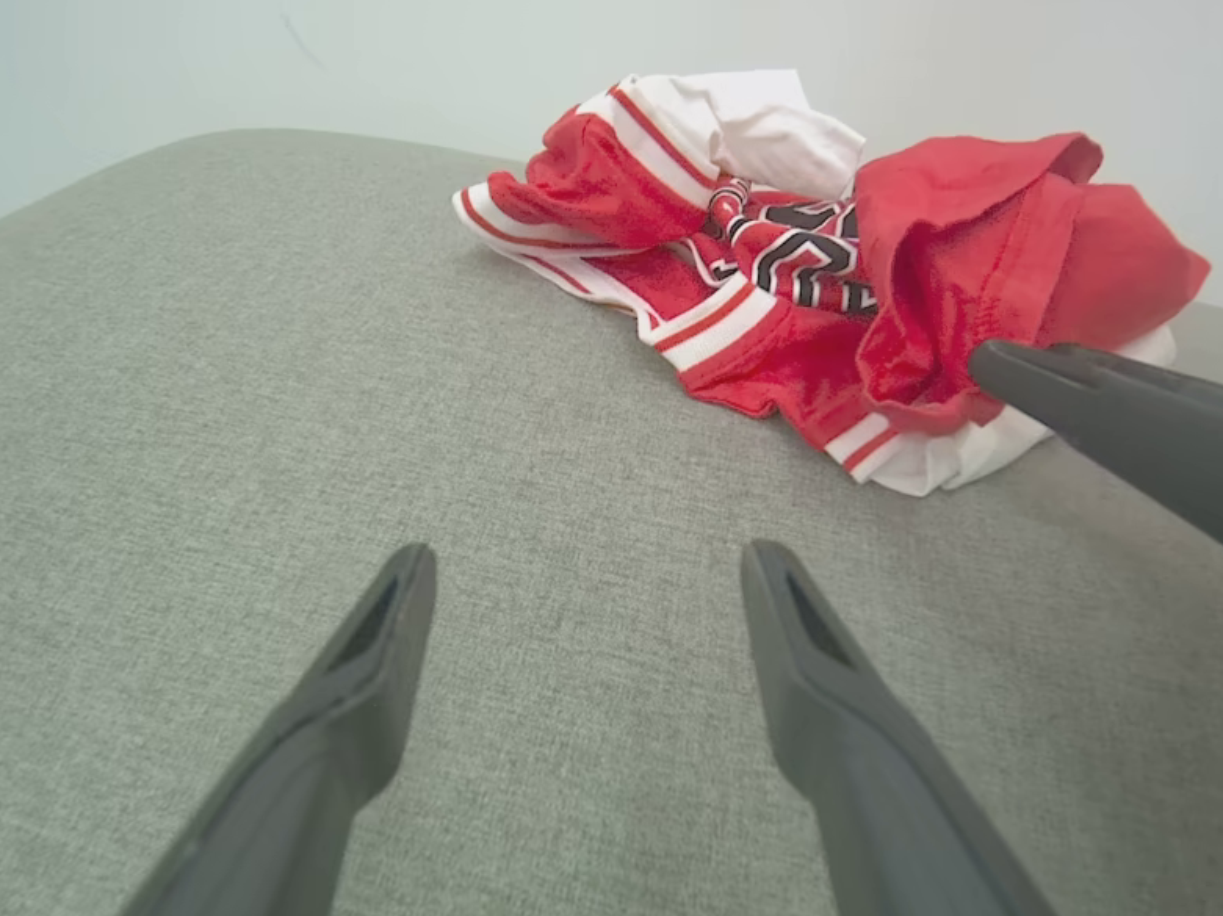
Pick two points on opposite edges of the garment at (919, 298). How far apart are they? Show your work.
Actual size ≈ 26.2 cm
Edge pixels: (454, 197), (1173, 353)
Size in the image = √((1173 - 454)² + (353 - 197)²) = 736 px
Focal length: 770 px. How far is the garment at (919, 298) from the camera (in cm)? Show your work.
Distance from the camera = focal length · actual size / size in the image = 770 · 26.2 / 736 = 27.4 cm
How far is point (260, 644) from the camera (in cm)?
18.1
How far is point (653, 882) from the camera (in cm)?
15.5
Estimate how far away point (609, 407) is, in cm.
24.5
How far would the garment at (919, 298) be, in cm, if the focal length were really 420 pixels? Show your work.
Distance from the camera = focal length · actual size / size in the image = 420 · 26.2 / 736 = 15.0 cm
